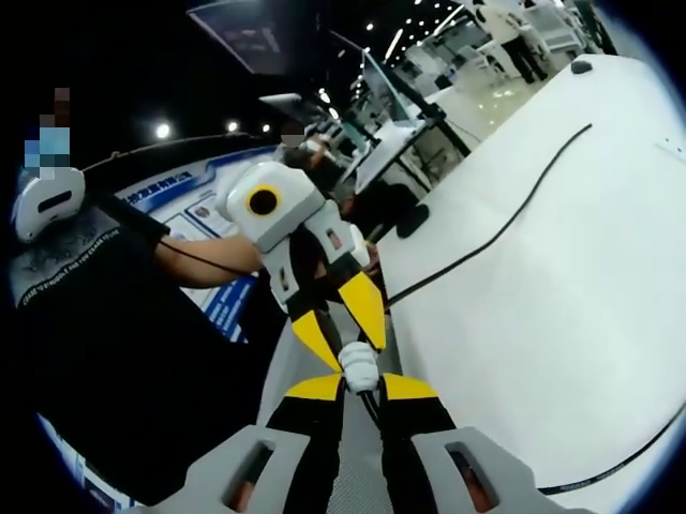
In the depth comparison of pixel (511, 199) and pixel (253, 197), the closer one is pixel (253, 197).
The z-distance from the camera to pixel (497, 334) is 213 mm.
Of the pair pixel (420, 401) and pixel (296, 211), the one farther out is pixel (296, 211).
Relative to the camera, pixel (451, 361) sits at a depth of 242 mm.
